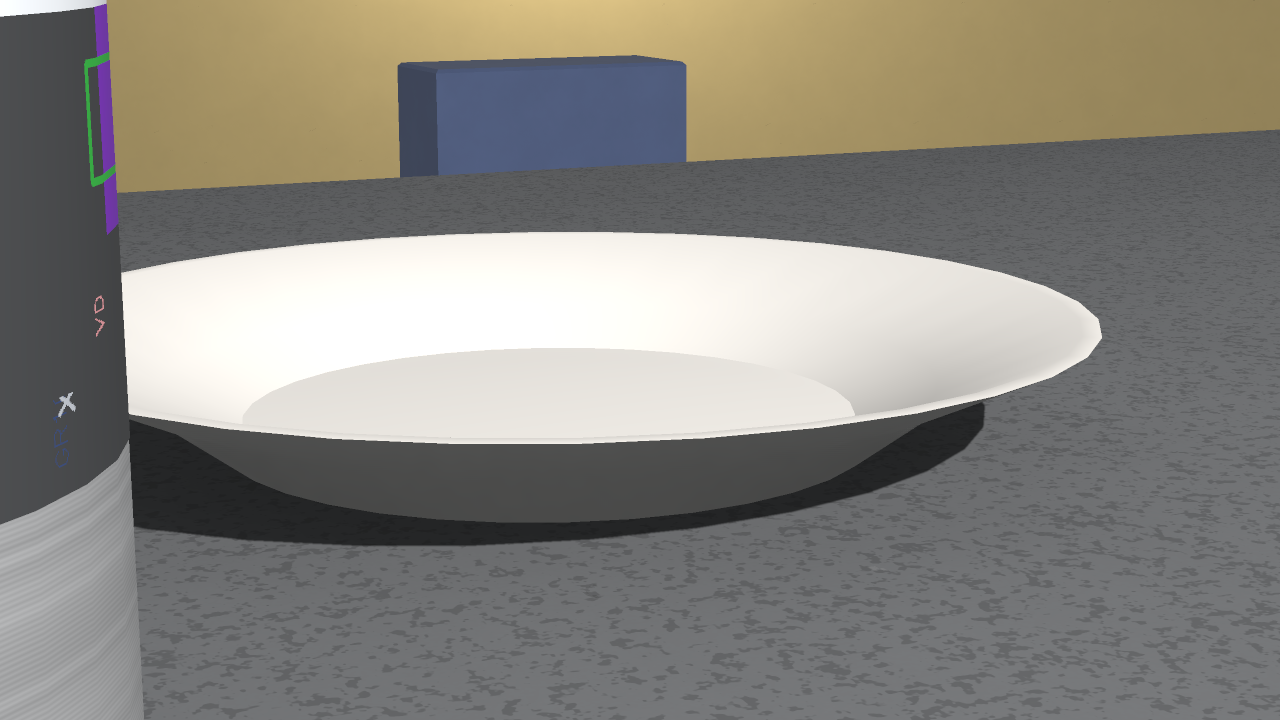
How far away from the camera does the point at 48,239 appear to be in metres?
0.157

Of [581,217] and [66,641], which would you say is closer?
[66,641]

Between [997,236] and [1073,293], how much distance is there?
87mm

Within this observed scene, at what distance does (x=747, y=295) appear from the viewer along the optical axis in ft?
1.322

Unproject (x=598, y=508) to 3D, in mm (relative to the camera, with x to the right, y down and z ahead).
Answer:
(-6, 21, 292)

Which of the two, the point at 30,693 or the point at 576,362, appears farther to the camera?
the point at 576,362

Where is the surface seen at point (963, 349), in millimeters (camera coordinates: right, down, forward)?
(54, -2, 351)

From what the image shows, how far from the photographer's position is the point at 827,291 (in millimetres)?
396

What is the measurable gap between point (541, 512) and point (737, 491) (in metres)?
0.028

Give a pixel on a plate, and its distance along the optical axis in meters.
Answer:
(573, 366), 0.380 meters

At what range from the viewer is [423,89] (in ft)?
7.521

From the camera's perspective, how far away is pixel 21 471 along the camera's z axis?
156mm

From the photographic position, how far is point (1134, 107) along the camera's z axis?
352.8cm

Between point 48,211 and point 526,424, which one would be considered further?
point 526,424

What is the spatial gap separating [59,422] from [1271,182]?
574mm

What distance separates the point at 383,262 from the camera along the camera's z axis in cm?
41.3

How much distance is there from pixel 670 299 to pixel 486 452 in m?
0.148

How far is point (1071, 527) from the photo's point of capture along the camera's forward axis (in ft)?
0.961
